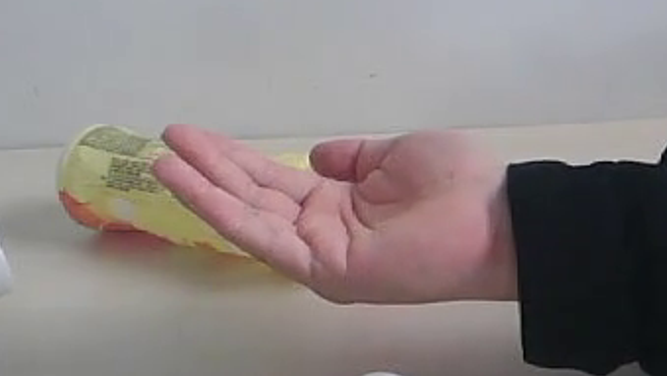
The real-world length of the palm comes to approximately 12.2 centimetres.
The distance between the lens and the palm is 36.7 centimetres.
